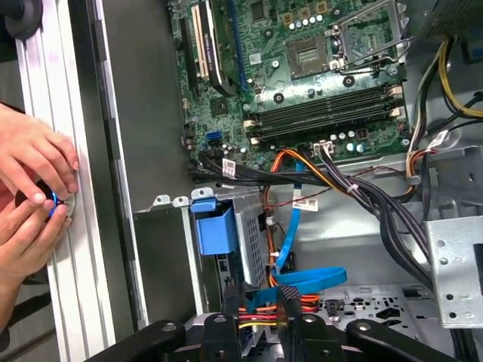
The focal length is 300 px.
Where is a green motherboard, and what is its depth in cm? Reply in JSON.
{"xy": [264, 90], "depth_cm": 34.4}
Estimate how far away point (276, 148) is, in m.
0.338
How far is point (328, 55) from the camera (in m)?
0.321
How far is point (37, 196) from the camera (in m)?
0.395
